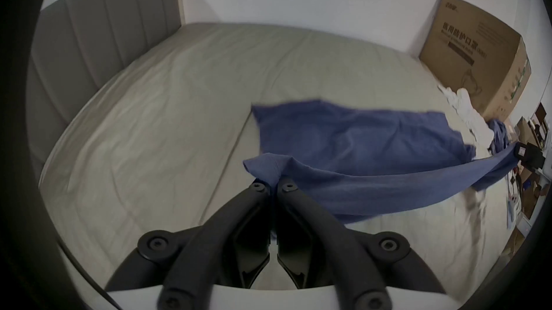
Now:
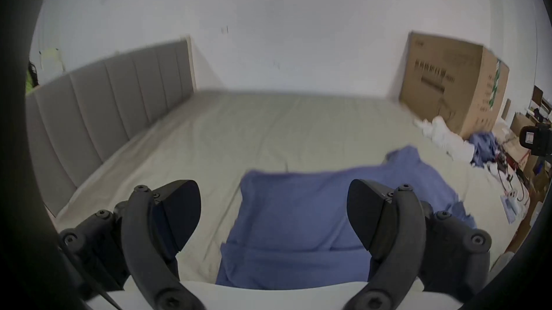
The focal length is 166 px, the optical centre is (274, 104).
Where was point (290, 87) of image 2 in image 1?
[300, 22]
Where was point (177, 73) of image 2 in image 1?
[160, 3]
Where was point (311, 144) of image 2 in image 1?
[333, 91]
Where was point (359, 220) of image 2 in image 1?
on the gripper
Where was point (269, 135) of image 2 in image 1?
[276, 74]
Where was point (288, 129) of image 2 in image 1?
[301, 68]
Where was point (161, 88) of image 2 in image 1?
[140, 22]
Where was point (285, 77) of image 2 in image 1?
[294, 10]
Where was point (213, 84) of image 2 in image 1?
[205, 16]
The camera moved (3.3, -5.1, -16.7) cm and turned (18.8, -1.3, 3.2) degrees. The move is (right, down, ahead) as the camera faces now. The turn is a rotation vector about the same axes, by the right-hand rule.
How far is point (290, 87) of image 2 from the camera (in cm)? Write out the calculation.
Match in image 1: (300, 22)
Lens distortion: too large to triangulate
Depth by eye ≈ 107.7 cm
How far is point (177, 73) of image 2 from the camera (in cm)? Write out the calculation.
Match in image 1: (160, 3)
Lens distortion: too large to triangulate
Depth by eye ≈ 86.9 cm
